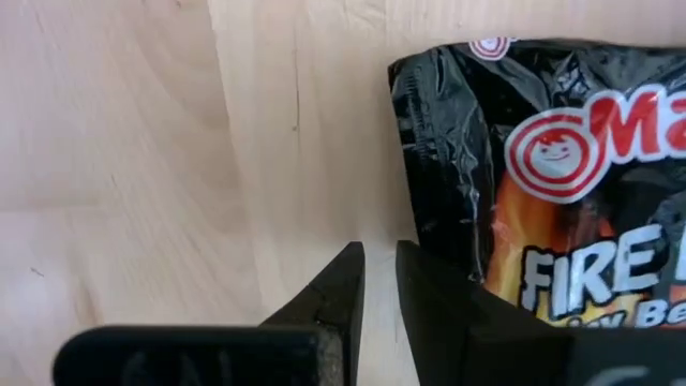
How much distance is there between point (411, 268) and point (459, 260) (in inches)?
0.50

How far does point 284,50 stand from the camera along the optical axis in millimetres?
92

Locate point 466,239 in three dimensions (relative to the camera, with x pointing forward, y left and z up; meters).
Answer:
(0.087, -0.031, -0.011)

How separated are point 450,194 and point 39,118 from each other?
0.382ft

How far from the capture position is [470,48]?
0.263 feet

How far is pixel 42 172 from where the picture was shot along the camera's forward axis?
4.05 inches

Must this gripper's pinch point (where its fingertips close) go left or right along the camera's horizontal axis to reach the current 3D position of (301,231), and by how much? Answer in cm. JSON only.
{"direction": "left", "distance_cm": 2.4}

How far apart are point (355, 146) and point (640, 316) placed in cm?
8.3

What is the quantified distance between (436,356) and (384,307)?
4.5cm

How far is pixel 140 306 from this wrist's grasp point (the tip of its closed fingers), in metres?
0.083

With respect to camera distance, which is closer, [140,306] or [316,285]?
[316,285]

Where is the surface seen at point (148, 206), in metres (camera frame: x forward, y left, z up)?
(0.106, 0.060, -0.003)

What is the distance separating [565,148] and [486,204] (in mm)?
21

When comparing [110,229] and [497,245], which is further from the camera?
[110,229]

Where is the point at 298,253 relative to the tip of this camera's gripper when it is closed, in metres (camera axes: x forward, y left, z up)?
(0.001, 0.025, 0.000)

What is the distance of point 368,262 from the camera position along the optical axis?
0.366 feet

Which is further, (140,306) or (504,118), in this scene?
(140,306)

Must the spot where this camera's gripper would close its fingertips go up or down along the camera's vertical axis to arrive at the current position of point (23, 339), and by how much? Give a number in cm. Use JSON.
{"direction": "down", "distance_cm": 3.3}

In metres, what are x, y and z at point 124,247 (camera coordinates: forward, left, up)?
(0.110, 0.071, -0.017)

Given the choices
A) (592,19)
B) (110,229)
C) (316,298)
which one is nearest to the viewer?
(316,298)

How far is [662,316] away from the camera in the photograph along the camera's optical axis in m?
0.083

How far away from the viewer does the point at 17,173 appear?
4.06 inches

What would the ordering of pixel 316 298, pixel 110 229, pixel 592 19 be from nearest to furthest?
pixel 316 298
pixel 592 19
pixel 110 229

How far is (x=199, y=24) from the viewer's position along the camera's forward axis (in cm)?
9.0

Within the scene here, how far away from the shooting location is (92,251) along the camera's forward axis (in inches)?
4.37

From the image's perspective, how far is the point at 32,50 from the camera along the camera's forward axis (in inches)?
3.63

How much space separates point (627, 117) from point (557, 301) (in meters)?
0.045
